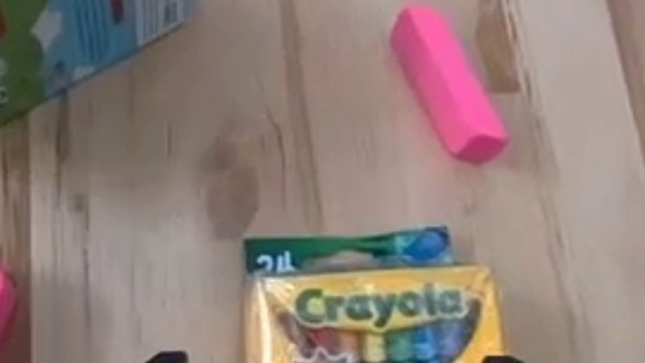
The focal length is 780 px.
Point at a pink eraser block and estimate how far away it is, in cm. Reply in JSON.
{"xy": [440, 77], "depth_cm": 26.0}
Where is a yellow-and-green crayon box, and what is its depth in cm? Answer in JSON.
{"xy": [371, 340], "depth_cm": 22.0}
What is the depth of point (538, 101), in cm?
28.6
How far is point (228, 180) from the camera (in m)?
0.26
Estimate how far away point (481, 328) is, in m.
0.23
